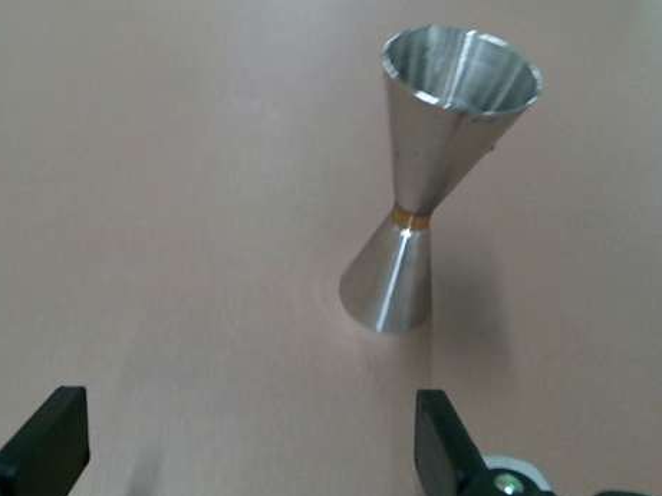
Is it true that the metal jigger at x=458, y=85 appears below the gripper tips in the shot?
no
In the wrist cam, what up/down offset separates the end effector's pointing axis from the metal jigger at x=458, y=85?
up 9.4 centimeters
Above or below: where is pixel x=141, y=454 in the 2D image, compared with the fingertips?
below
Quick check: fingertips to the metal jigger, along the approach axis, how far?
about 2.7 centimeters
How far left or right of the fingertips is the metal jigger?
right 6.6 centimeters
